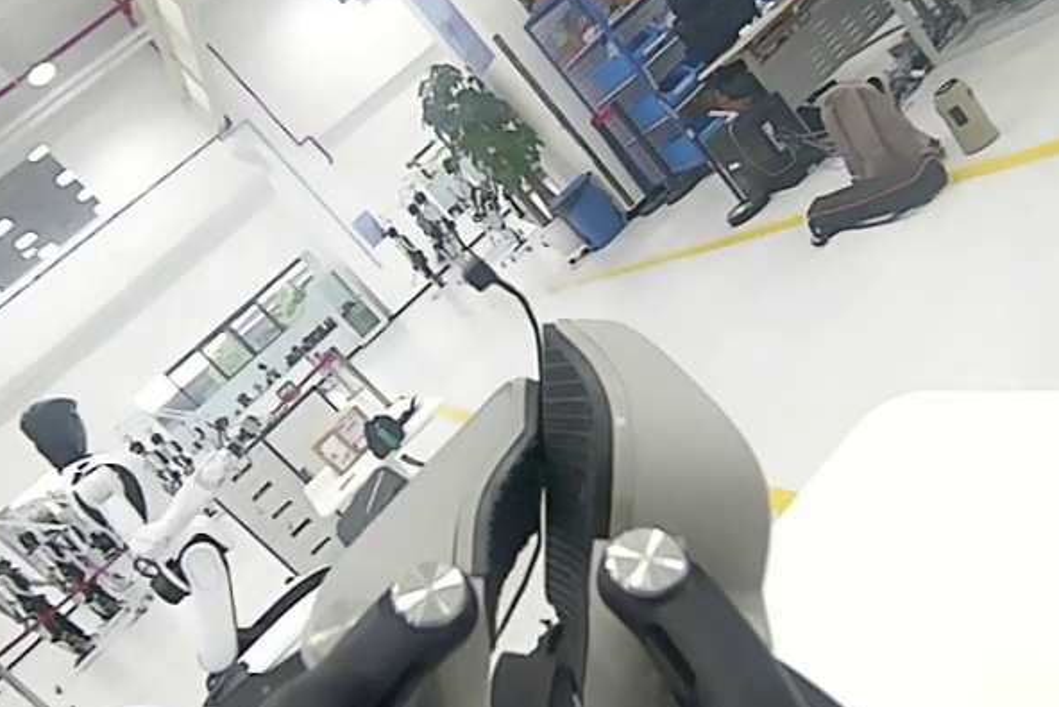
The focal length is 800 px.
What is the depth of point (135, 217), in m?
7.04
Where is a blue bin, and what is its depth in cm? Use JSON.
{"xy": [582, 199], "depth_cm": 560.9}
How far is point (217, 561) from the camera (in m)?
3.00
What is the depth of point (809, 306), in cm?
283.8
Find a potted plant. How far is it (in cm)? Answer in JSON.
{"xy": [462, 108], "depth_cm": 578.1}
